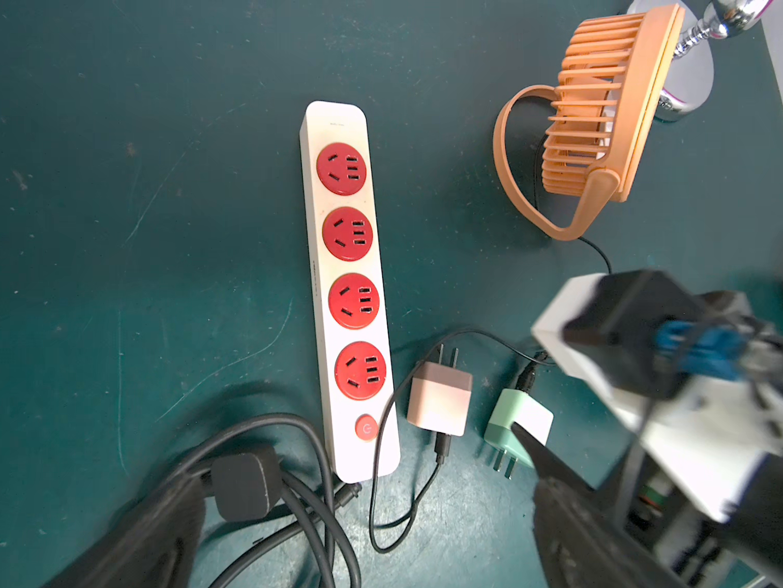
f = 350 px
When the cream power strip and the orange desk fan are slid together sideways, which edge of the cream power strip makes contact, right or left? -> right
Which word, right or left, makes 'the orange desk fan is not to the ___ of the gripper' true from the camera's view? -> left
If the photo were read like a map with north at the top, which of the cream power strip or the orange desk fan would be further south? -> the cream power strip
